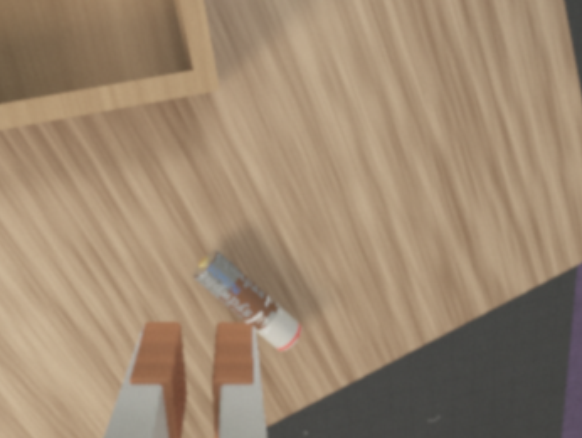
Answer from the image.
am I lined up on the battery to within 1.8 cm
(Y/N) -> N
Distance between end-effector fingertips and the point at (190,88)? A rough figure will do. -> 8 cm
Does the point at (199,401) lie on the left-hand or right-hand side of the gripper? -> left
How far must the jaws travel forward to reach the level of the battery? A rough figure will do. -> 7 cm
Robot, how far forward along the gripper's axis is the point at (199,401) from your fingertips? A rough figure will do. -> 7 cm
